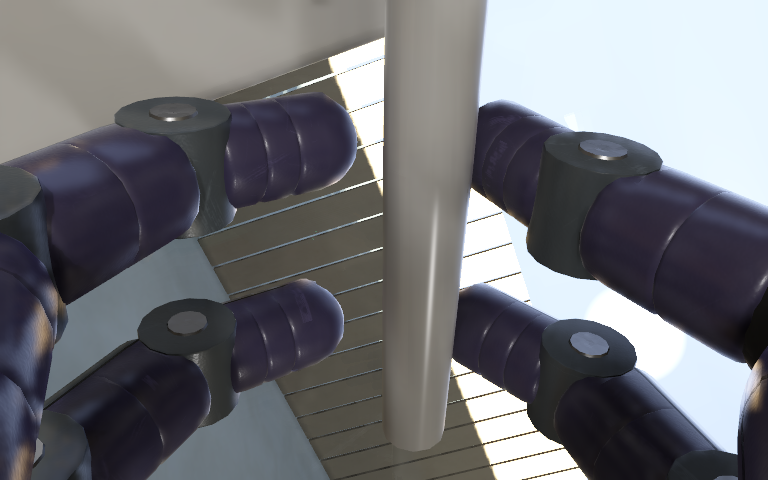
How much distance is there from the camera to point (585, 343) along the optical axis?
0.463ft

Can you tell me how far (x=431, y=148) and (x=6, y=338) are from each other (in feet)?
0.244

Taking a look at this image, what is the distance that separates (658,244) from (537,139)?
0.104 feet

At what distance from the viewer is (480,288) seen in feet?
0.520

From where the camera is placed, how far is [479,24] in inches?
4.52

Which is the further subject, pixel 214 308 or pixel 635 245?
pixel 214 308

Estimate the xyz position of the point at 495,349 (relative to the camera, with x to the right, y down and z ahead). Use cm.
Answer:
(2.4, 2.3, 14.8)

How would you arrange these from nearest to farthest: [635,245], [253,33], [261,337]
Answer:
1. [635,245]
2. [261,337]
3. [253,33]

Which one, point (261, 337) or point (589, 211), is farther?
point (261, 337)

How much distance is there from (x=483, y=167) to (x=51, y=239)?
74 mm

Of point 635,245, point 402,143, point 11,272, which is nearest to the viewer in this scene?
point 11,272

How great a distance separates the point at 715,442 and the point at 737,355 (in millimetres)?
35

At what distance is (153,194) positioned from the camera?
0.104 metres

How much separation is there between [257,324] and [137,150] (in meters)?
0.051

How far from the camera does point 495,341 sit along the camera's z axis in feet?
0.485

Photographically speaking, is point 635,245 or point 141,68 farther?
point 141,68

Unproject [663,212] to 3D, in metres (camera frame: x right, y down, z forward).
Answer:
(0.040, -0.004, 0.099)

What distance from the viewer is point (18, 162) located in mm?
96

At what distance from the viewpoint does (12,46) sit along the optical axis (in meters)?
0.166

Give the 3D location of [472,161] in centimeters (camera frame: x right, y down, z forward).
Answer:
(1.7, -1.5, 13.0)

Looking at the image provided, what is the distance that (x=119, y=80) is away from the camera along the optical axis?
6.68 inches

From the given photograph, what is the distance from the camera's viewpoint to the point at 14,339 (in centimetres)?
6.9
